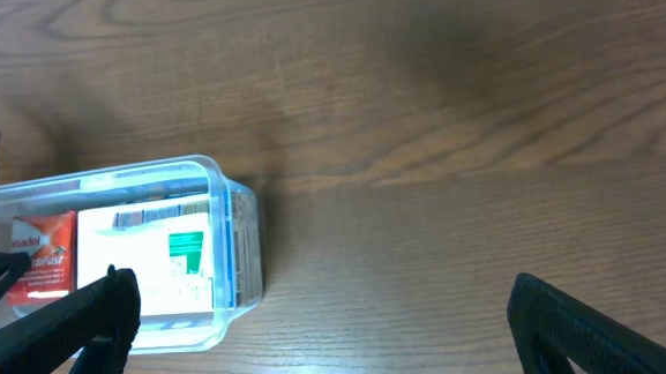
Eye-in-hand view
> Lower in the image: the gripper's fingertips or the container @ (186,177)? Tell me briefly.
The gripper's fingertips are lower in the image.
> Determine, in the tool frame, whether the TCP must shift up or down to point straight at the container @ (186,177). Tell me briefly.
It's down in the gripper's frame.
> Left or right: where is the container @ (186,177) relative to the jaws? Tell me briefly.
That's left.
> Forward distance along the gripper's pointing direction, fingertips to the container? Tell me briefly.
19.1 cm along the approach axis.
